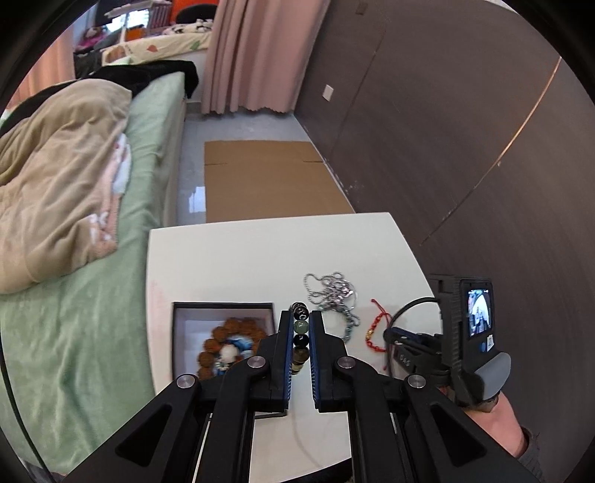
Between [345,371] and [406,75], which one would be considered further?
[406,75]

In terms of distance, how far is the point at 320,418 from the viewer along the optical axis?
223 mm

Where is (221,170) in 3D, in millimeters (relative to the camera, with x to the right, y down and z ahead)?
(-392, -440, 1044)

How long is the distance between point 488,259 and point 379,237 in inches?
16.81

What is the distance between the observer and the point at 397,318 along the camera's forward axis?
31.0 cm

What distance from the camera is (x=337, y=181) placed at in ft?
3.943

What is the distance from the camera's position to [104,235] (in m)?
0.249

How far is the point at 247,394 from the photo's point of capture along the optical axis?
63mm

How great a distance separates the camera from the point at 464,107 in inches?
17.89

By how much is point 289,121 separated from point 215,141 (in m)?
0.640

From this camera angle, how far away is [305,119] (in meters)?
1.422

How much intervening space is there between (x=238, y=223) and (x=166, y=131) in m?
0.465

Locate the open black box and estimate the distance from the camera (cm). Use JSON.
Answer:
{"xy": [223, 305], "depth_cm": 22.1}

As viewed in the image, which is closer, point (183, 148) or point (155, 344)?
point (155, 344)

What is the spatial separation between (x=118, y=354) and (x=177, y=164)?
84.3 centimetres

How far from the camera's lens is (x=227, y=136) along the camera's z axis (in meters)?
1.223

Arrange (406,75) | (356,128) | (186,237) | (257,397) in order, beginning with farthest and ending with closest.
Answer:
(356,128) → (406,75) → (186,237) → (257,397)

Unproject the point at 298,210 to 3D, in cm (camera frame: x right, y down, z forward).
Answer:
(-0.6, -21.5, 101.5)

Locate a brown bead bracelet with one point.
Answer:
(219, 336)
